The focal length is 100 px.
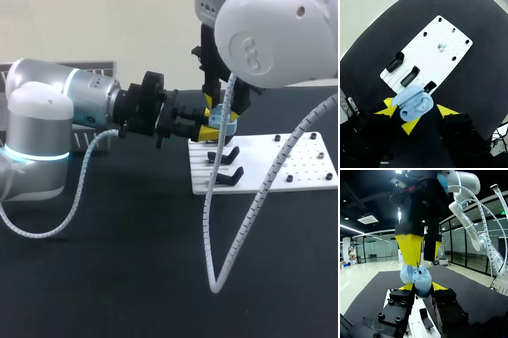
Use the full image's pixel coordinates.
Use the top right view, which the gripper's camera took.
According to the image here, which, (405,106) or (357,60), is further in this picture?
(357,60)

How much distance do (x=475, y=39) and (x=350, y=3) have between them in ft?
2.20

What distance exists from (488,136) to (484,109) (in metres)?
0.14

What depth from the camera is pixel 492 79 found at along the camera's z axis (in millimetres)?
305

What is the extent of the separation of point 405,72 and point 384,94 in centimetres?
9.9

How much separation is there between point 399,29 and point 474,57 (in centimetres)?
27.8

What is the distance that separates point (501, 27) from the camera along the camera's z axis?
30.0 cm

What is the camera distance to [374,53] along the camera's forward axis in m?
0.30

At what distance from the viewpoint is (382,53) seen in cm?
30.1

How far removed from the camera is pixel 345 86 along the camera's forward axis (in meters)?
0.30

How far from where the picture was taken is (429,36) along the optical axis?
0.962ft

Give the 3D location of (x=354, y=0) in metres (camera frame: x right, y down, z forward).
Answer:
(-0.390, -0.445, 0.296)

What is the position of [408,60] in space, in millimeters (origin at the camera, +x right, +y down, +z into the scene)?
(-47, -71, 295)

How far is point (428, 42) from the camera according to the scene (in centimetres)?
29.4

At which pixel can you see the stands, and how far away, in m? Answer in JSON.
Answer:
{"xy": [412, 73], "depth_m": 0.276}

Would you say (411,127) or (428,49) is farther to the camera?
(428,49)

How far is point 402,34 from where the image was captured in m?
0.30
